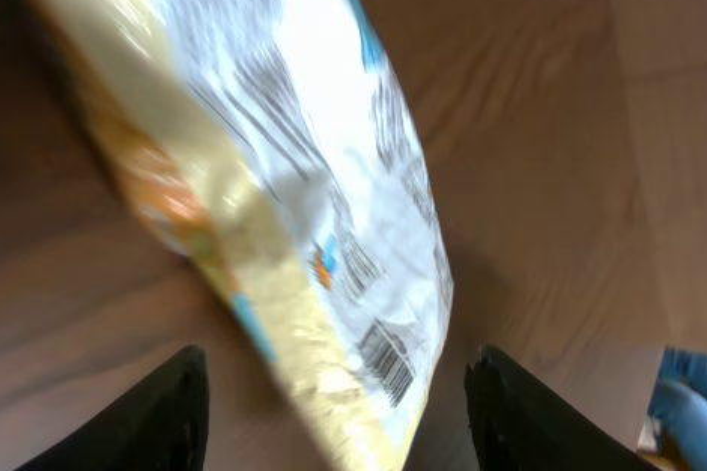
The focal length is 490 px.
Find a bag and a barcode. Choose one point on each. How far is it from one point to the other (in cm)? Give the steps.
Bag: pixel (235, 85), depth ≈ 12.9 cm
Barcode: pixel (385, 363), depth ≈ 16.2 cm
Offset in the image plane ≈ 9.5 cm
Depth offset = 16.2 − 12.9 = 3.3 cm
Straight-line distance = √(offset in the image plane² + depth offset²) = √(9.5² + 3.3²) = 10.1 cm
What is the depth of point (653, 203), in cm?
65.5
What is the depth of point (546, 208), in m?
0.405
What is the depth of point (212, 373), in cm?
17.5
